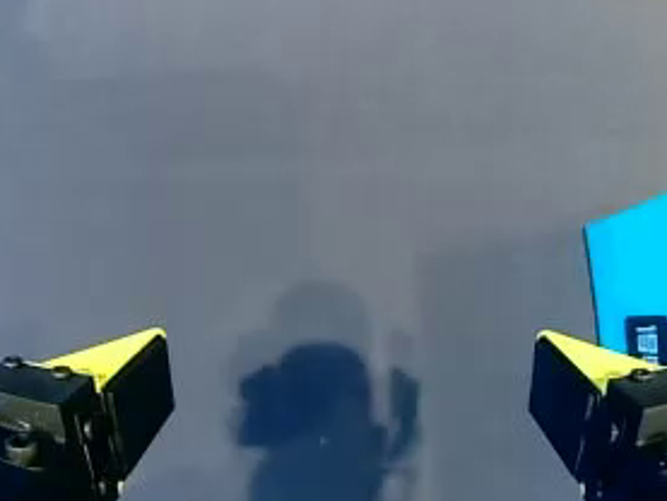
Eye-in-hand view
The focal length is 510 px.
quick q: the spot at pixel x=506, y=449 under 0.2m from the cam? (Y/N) N.
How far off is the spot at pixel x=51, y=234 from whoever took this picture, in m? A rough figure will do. ~0.37m.
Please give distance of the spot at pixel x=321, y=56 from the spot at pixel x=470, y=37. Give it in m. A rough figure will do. ~0.13m.
